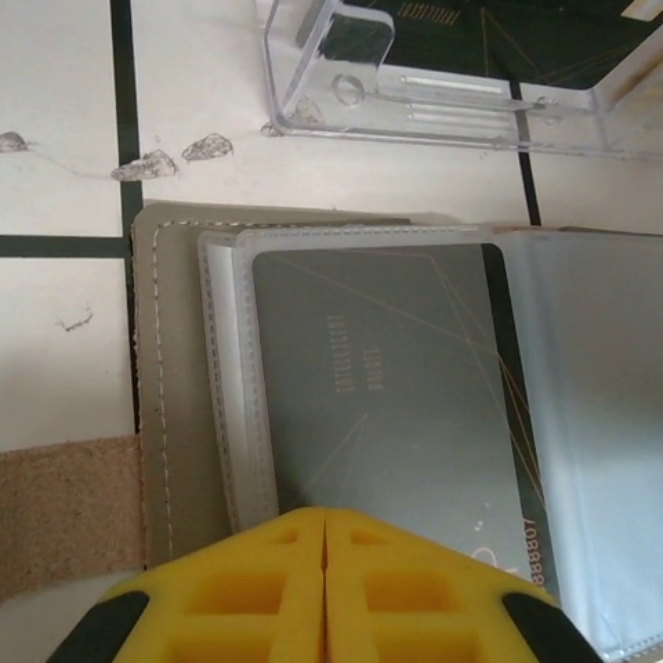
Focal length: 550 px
Input: From the camera's view, a person staring at the grey card near (390,373) hears 'look at the dark card near (528,26)'. Which way do they turn, right or left?
(A) right
(B) left
Output: (A) right
Input: With the gripper at the image centre, which of its sides is less likely to bump the dark card near (528,26), left or right?
(A) right
(B) left
Output: (B) left
